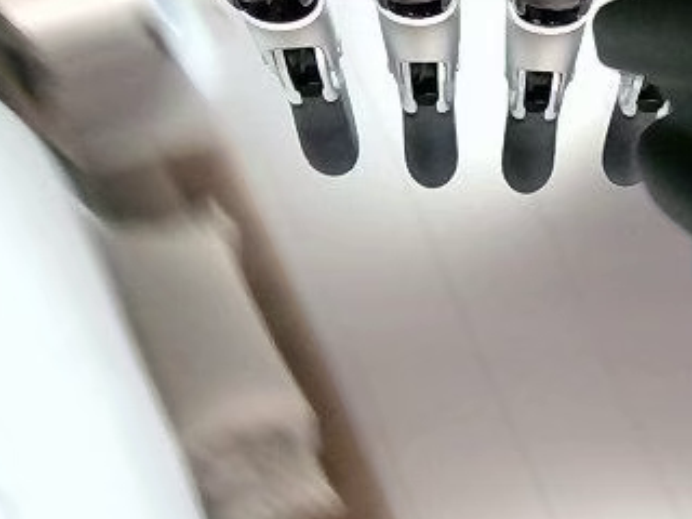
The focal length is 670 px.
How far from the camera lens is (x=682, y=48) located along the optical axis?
0.179ft

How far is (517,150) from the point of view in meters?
0.195

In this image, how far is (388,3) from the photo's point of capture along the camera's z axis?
0.134 m

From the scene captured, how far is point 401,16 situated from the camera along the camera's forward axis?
0.488ft

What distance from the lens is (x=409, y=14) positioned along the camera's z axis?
14.6 centimetres

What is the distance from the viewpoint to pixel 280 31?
0.157m
